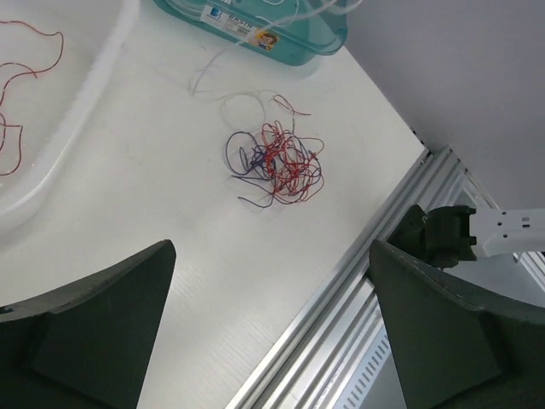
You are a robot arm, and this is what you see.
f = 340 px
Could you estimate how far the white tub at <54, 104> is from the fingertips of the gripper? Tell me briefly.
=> Estimated at 16.4 in.
